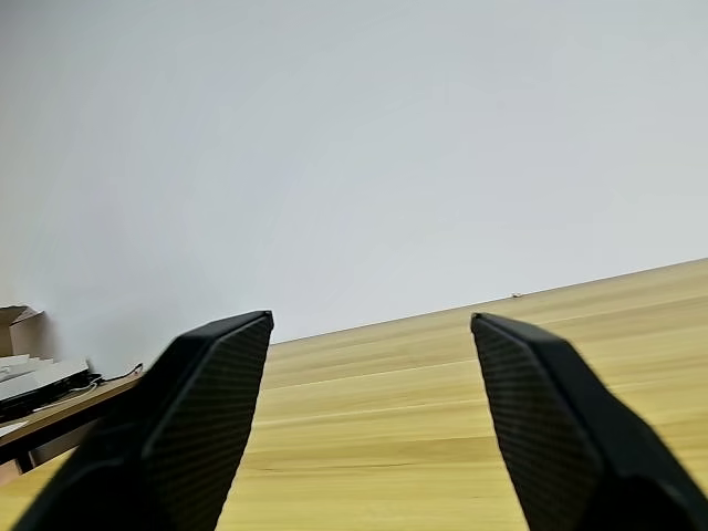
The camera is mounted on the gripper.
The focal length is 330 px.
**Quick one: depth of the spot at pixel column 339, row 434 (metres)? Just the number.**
0.353

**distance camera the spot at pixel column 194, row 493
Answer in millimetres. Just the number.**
63

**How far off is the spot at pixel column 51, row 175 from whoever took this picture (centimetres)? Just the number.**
98.1

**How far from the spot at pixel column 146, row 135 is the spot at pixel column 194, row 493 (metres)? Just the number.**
1.076

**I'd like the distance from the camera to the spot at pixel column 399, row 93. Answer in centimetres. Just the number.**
69.9

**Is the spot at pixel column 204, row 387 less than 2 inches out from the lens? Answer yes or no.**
No

